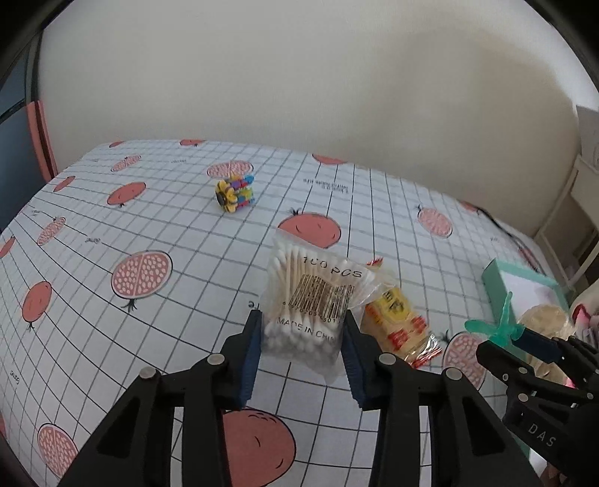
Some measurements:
Tell me the distance between the small multicoloured toy at 234,191 and the cotton-swab pack at 313,286.
Around 16.6cm.
The small multicoloured toy at 234,191: how wide?
Around 4.2cm.
How far away does the small multicoloured toy at 234,191 sit from the point where this was shot?
Around 24.2cm.
Find the distance between the cotton-swab pack at 313,286 and the camera.
Around 12.6cm.
